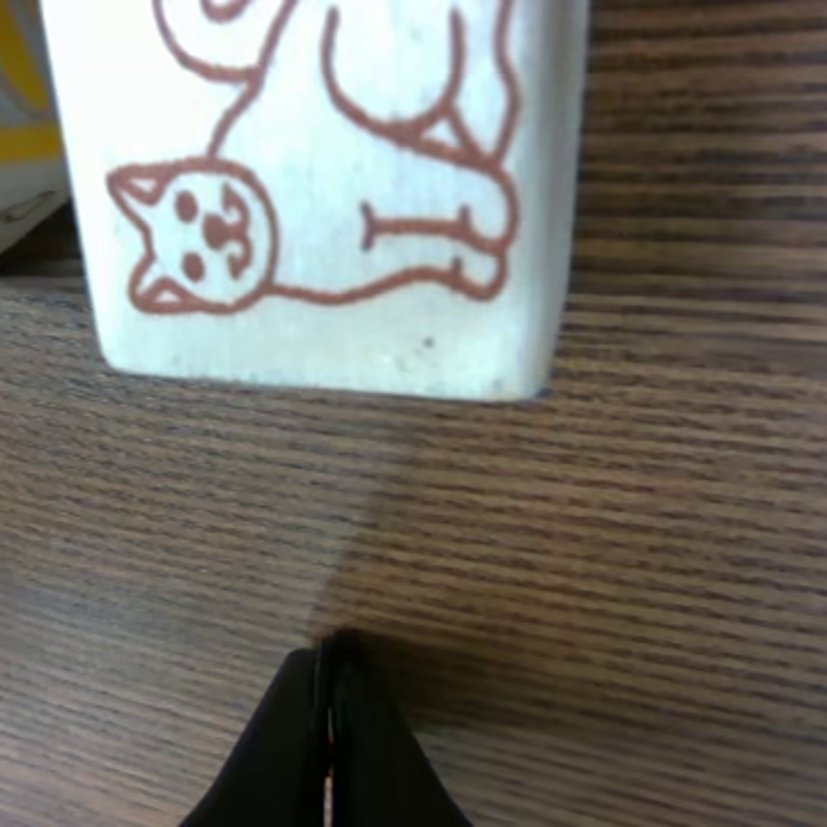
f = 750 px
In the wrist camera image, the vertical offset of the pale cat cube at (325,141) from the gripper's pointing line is 68 mm up.
